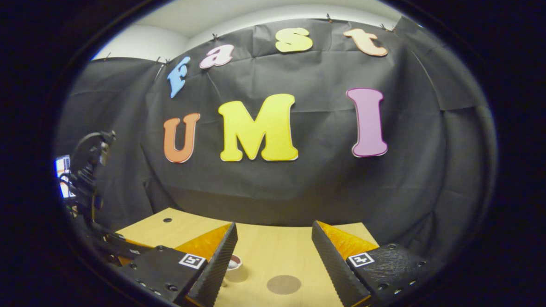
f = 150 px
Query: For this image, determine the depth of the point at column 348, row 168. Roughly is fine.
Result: ~0.52 metres
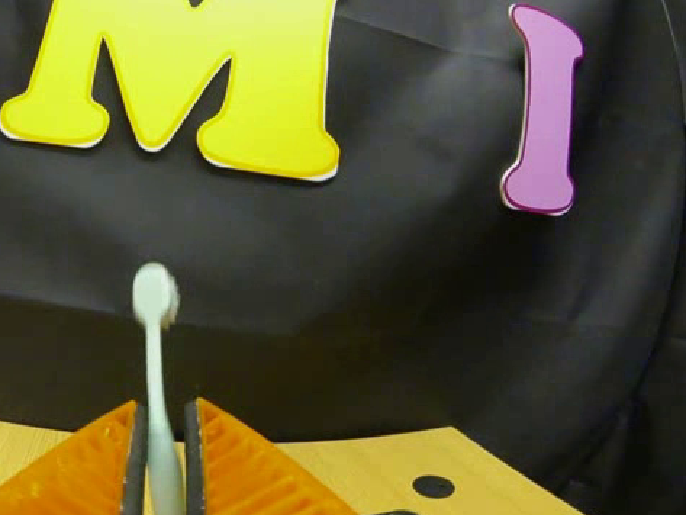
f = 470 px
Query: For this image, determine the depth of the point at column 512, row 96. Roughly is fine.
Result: ~0.55 metres
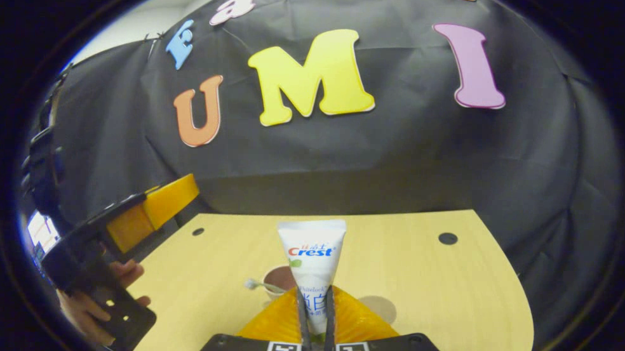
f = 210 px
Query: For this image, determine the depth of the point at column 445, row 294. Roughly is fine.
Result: ~0.26 metres
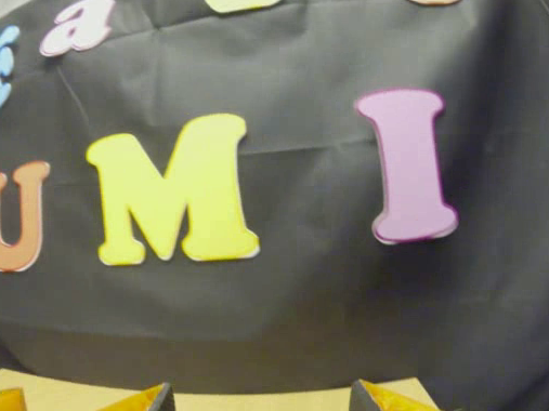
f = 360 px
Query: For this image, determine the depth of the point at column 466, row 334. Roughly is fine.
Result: ~0.58 metres
